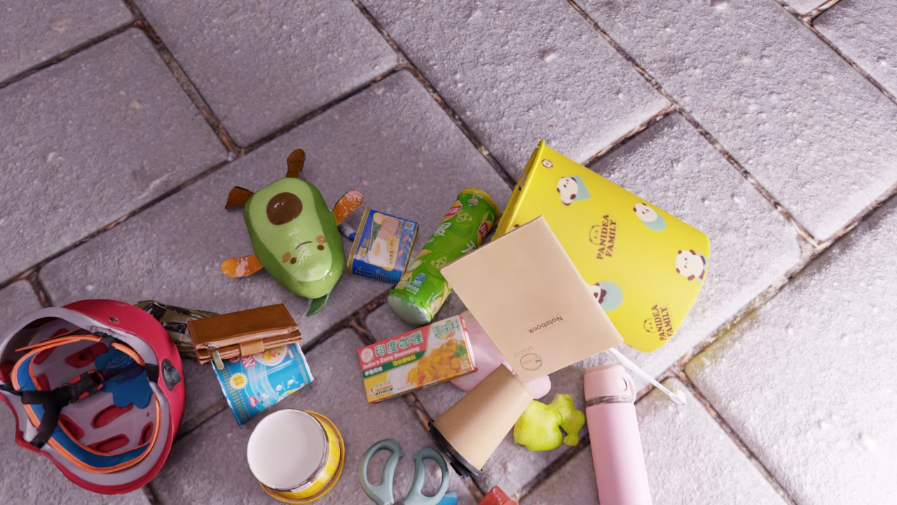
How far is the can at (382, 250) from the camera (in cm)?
94.9
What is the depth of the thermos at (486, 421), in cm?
83.3
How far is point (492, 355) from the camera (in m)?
0.869
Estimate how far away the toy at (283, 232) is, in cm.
93.4
